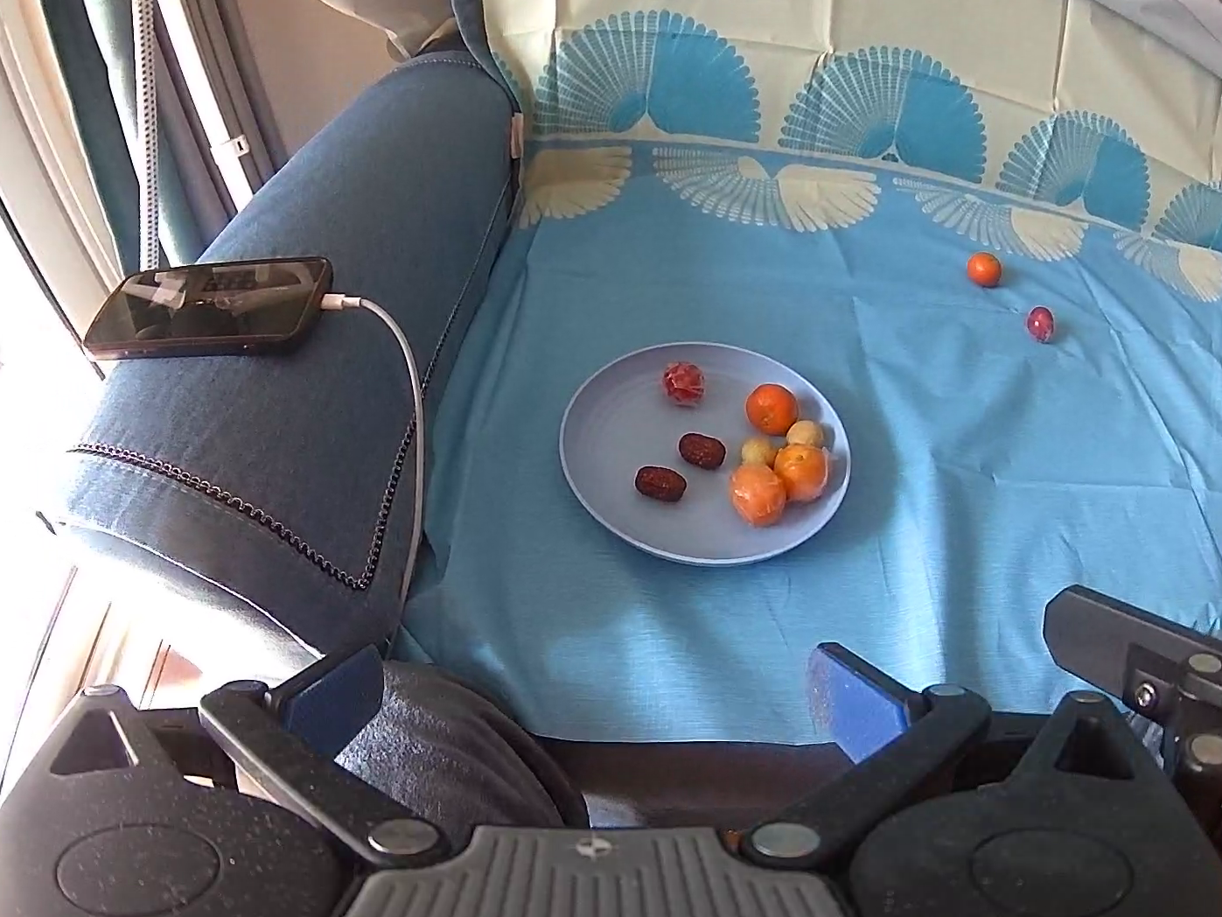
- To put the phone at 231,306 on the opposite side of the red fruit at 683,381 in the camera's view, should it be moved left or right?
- right
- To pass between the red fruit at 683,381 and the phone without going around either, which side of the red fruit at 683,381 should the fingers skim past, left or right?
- left
